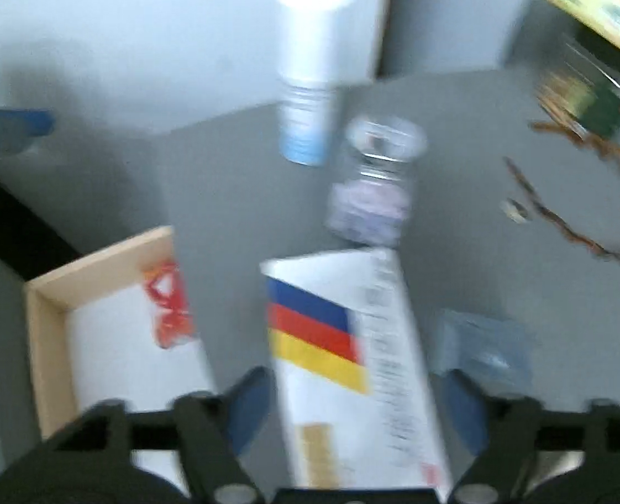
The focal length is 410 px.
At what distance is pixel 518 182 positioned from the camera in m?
0.215

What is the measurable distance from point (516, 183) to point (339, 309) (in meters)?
0.130

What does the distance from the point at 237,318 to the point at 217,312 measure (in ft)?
0.033

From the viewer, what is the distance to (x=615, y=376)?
0.509 feet

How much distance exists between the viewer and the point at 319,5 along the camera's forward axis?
0.450ft

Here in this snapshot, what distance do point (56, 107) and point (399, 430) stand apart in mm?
388

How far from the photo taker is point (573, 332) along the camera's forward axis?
0.168 m

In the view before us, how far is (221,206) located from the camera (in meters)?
0.207

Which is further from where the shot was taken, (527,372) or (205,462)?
(527,372)

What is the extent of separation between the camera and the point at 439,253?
0.629 ft

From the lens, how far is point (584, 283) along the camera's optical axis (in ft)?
0.596

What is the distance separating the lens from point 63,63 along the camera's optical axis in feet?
0.931

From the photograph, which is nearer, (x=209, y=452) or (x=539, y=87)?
(x=209, y=452)

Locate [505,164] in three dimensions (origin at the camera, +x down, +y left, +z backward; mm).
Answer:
(-54, -115, -221)

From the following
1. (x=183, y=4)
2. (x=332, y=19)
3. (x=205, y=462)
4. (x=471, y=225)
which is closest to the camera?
(x=205, y=462)

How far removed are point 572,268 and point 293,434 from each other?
0.164 metres

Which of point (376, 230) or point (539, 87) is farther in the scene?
point (539, 87)

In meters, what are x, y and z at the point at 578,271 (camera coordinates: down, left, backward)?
(0.008, -0.143, -0.185)

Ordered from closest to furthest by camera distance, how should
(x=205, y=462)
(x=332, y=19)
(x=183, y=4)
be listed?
(x=205, y=462) < (x=332, y=19) < (x=183, y=4)

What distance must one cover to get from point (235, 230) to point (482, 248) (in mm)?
123

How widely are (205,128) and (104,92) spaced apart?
169 mm

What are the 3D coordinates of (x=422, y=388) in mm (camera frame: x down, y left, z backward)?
(57, -46, -159)

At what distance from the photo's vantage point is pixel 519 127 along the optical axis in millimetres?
239
